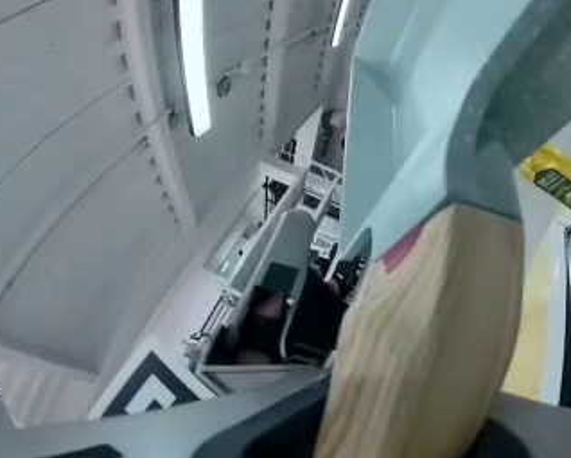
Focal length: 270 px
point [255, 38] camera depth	297.2 cm
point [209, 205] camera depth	406.7 cm
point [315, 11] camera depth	361.1 cm
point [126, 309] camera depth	310.4 cm
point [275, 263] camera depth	17.8 cm
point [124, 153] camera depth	225.3 cm
